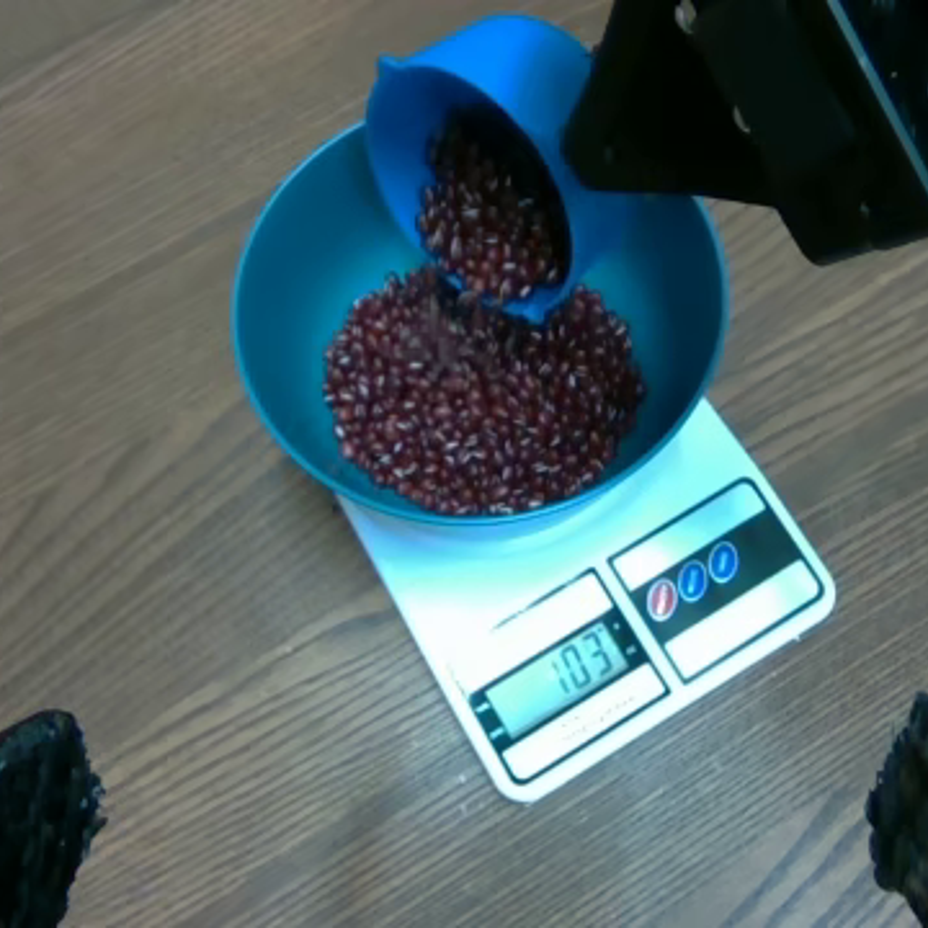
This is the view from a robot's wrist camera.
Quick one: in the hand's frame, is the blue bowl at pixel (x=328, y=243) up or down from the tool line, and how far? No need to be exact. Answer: 7 mm up
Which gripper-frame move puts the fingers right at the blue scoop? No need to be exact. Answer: 3 mm right, 70 mm up and 179 mm forward
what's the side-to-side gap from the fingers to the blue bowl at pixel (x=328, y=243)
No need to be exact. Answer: 66 mm left
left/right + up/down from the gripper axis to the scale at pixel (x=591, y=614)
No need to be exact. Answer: 35 mm right and 122 mm down
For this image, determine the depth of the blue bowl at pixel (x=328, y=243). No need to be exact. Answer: Approx. 322 mm
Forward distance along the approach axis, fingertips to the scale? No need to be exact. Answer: Approx. 195 mm
